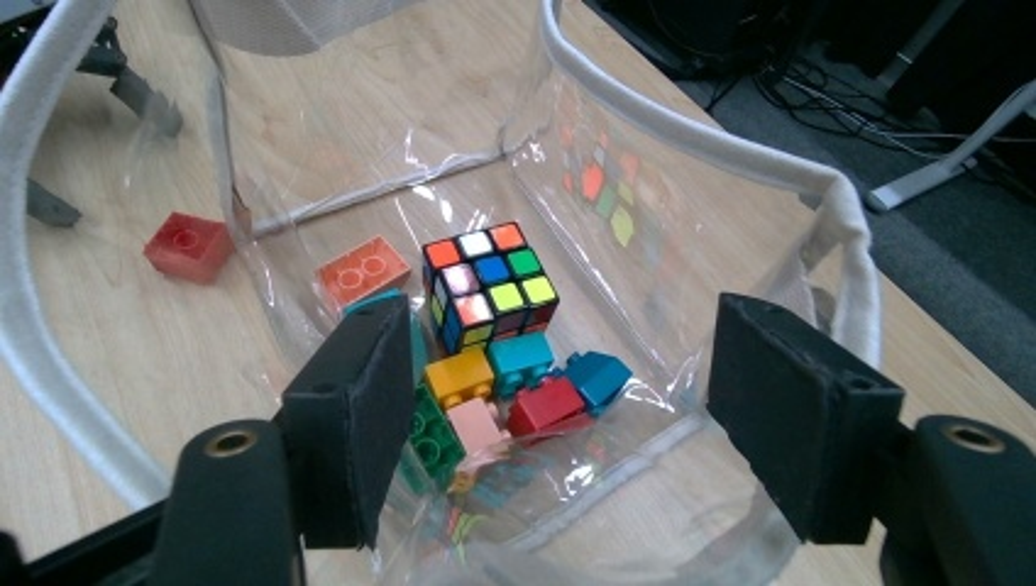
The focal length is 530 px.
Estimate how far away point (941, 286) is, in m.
1.386
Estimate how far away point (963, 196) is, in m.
1.619
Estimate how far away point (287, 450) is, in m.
0.067
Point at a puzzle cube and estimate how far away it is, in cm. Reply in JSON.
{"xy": [489, 291], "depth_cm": 27.1}
